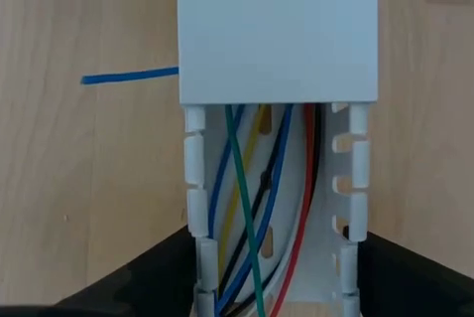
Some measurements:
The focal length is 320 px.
The distance between the lens and the white duct located at (279, 52) is 80 mm.
